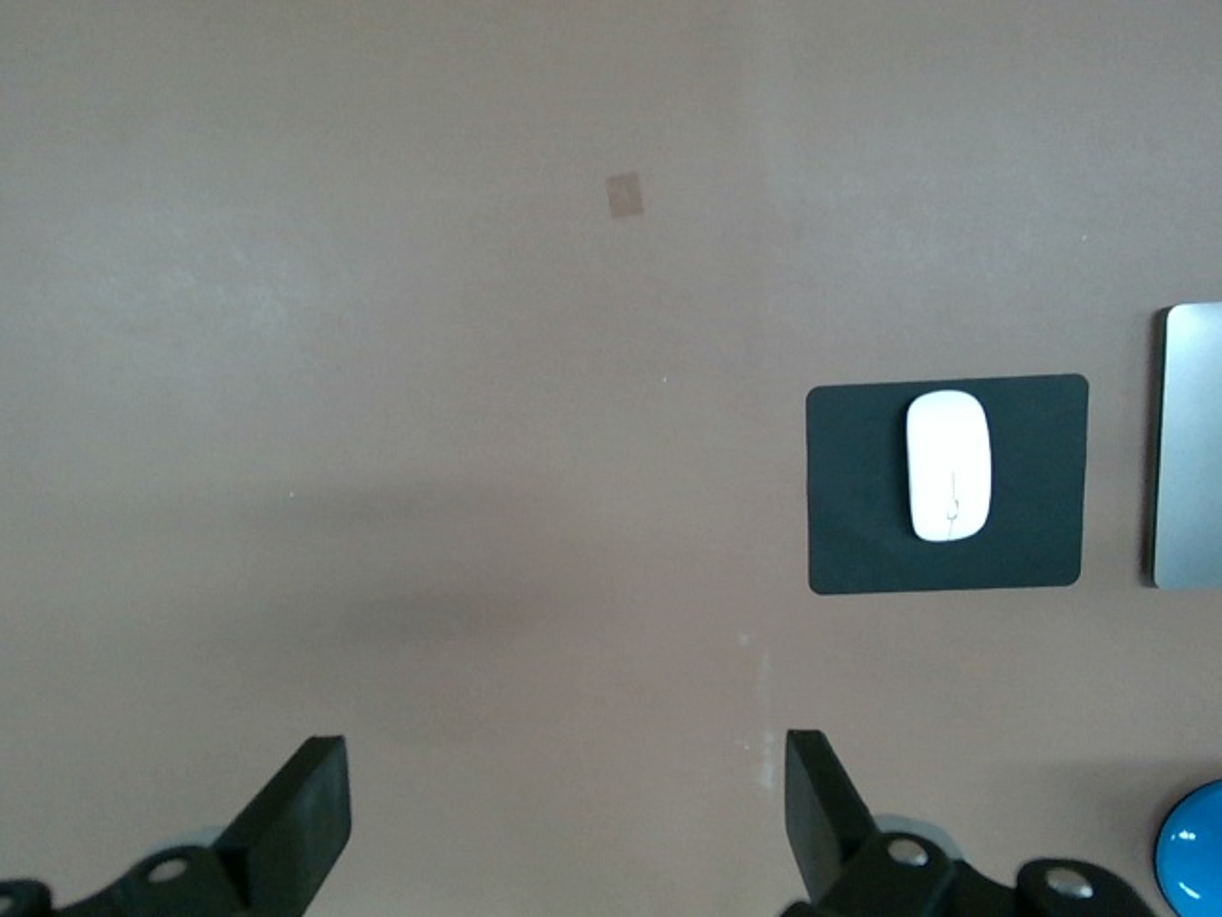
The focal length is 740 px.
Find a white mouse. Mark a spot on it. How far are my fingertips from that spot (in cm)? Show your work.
Where the fingertips would meet: pixel (570, 746), depth: about 16.4 cm
White mouse: pixel (948, 428), depth: about 53.0 cm
Ahead = object depth - fingertip depth = 53.0 - 16.4 = 36.6 cm
Right of the fingertips: about 24.8 cm
Down from the fingertips: about -9.0 cm
Straight-line distance = sqrt(ahead^2 + right^2 + down^2) = sqrt(36.6^2 + 24.8^2 + (-9.0)^2) = 45.1 cm
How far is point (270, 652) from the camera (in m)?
0.606
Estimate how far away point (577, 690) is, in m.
0.597
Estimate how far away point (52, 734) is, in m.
0.628
